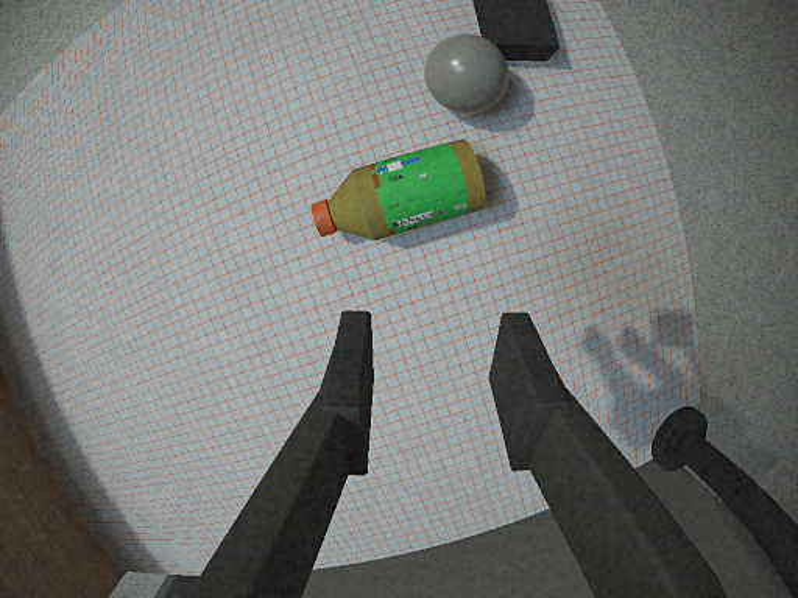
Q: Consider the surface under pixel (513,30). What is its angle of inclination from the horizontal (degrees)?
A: 0°
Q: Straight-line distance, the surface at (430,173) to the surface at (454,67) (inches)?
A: 3 inches
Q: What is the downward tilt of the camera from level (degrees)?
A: 80°
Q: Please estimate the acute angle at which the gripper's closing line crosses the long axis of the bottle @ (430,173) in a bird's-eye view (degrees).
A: 17°
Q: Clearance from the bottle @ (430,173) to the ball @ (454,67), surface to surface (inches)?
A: 1 inch
